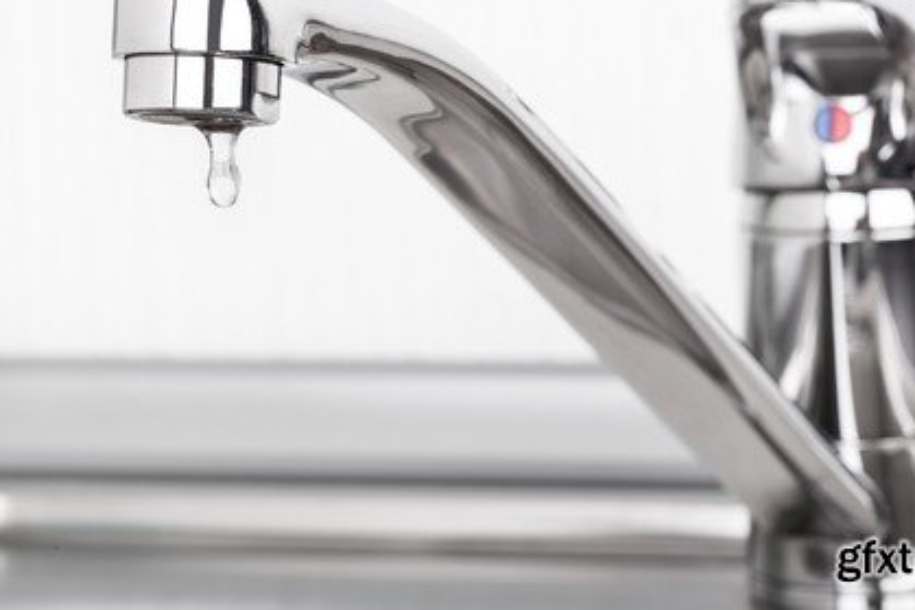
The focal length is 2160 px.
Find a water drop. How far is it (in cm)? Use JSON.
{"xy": [221, 162], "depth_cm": 35.1}
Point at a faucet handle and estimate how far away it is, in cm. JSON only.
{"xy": [844, 86], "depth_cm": 44.3}
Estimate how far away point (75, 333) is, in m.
0.572
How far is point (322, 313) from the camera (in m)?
0.566
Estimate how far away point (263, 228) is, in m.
0.568
